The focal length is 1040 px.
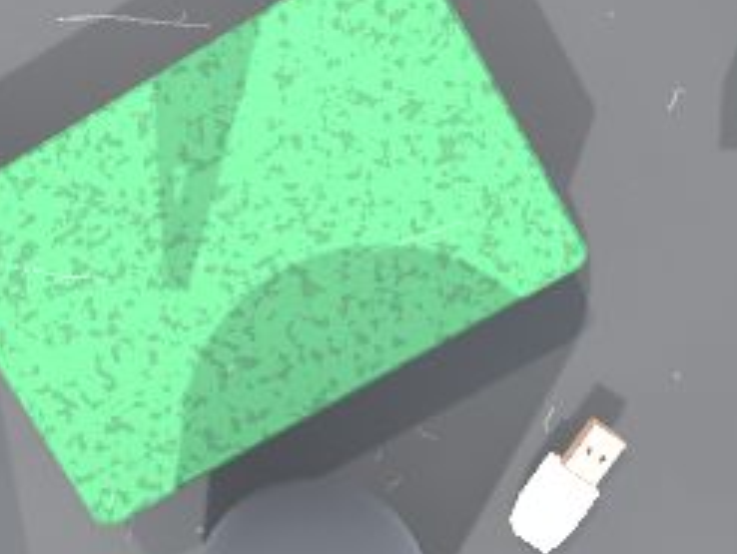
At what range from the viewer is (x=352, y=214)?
19.8 cm

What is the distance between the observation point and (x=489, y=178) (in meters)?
0.197

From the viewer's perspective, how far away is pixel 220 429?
20.5 cm

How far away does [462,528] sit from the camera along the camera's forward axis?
9.62 inches

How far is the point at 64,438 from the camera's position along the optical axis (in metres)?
0.204

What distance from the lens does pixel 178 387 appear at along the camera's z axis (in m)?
0.203
